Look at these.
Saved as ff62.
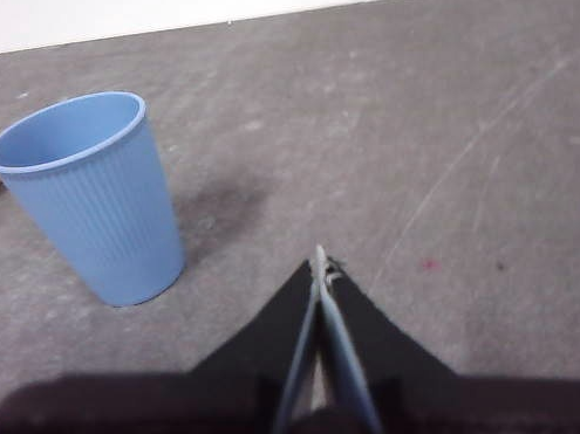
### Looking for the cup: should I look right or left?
Left

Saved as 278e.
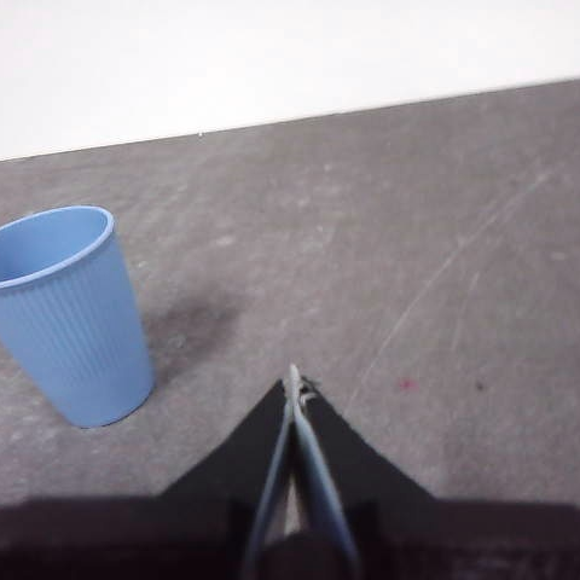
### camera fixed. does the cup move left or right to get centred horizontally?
Right

